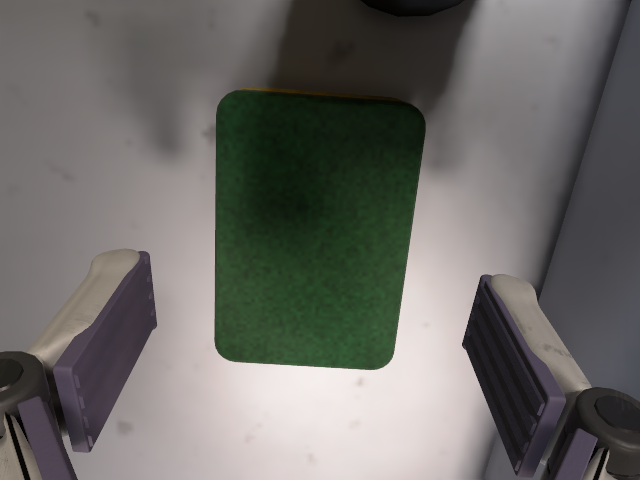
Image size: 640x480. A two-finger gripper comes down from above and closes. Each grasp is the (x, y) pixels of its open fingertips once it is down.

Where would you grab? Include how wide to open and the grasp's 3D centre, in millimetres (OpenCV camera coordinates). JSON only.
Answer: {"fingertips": [[195, 214], [428, 230]], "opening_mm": 88, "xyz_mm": [-3, -6, 188]}

